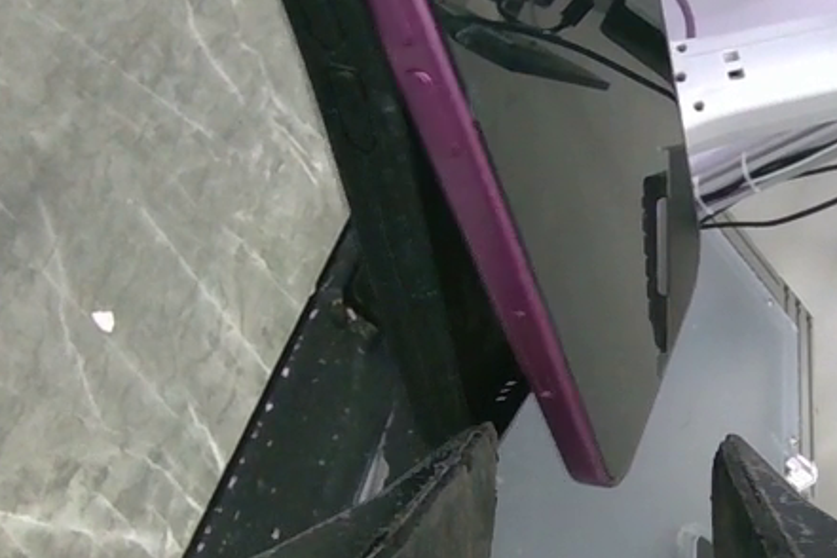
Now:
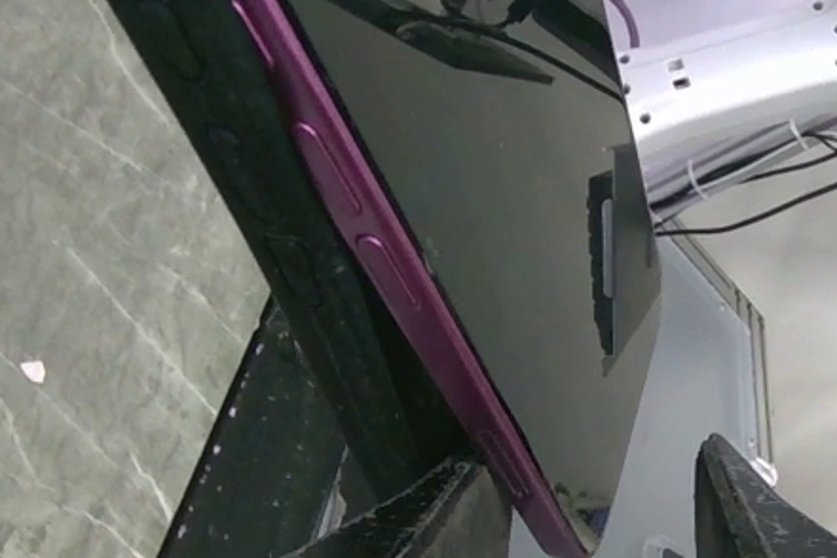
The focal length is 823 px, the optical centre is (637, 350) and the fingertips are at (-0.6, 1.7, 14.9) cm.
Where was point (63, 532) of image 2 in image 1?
[123, 473]
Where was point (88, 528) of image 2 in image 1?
[146, 471]
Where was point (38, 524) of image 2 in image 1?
[101, 464]
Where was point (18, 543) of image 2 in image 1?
[82, 480]
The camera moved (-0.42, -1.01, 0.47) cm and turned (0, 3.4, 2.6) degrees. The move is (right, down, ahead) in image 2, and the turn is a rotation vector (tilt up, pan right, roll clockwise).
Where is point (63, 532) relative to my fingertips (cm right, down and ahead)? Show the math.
Same point in image 1: (123, 473)
Lens distortion: small
Corrected for the turn = (123, 473) rotated by (0, -3.4, -2.6) degrees = (59, 503)
Disparity in y = 503 - 532 = -29 px
Pixels from centre = 503 - 350 = 153 px
Depth = (focal length * move down - pixels from centre * move ahead) / disparity = (823 * (-1.01) - 153 * 0.47) / (-29) = (-831.23 - 71.91) / (-29) = -903.14 / (-29) = 31.1 cm
Right of the camera ~ -22.0 cm
Down from the camera ~ 7.0 cm
Offset = (right, down, depth) - fingertips = (-22.0, 7.0, 31.1) - (-0.6, 1.7, 14.9) = (-21.4, 5.3, 16.2) cm
Would the fingertips close on that exact spot? no
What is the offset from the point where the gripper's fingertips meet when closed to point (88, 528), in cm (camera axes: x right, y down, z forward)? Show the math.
Same point in image 1: (146, 471)
Lens distortion: small
Corrected for the turn = (146, 471) rotated by (0, -3.4, -2.6) degrees = (84, 500)
Disparity in y = 500 - 528 = -28 px
Pixels from centre = 500 - 350 = 150 px
Depth = (focal length * move down - pixels from centre * move ahead) / disparity = (823 * (-1.01) - 150 * 0.47) / (-28) = (-831.23 - 70.5) / (-28) = -901.73 / (-28) = 32.2 cm
Right of the camera ~ -21.8 cm
Down from the camera ~ 7.1 cm
Offset = (right, down, depth) - fingertips = (-21.8, 7.1, 32.2) - (-0.6, 1.7, 14.9) = (-21.2, 5.4, 17.3) cm
Would the fingertips close on that exact spot? no
